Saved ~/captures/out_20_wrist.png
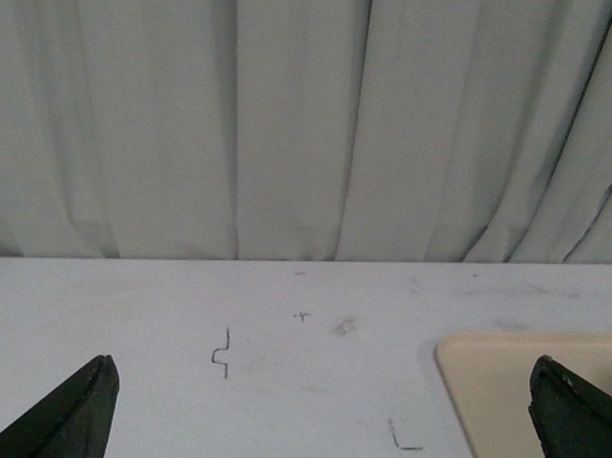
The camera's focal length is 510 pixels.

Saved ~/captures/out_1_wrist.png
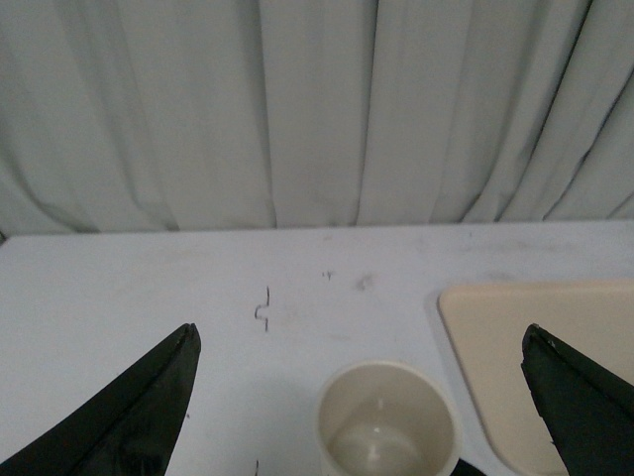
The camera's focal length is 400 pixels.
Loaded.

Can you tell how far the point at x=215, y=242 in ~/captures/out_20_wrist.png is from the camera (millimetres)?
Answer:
607 mm.
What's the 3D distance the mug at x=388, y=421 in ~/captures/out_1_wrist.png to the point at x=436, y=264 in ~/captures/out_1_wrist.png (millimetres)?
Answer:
254 mm.
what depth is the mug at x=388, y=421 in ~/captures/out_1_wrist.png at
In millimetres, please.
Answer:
328 mm.
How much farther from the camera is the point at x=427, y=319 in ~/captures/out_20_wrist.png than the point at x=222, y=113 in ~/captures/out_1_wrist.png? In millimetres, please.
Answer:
82 mm.
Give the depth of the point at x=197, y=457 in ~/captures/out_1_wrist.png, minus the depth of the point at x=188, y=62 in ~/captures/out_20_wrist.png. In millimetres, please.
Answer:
-159 mm.
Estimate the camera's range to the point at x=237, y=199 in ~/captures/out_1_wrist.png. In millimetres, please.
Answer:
553 mm.
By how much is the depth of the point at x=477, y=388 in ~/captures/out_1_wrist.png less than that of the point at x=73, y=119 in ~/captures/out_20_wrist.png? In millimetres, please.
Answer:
139 mm.
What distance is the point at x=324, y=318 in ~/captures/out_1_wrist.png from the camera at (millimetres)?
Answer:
451 mm.
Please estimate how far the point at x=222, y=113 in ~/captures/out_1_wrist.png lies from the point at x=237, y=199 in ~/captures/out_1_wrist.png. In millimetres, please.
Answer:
126 mm.
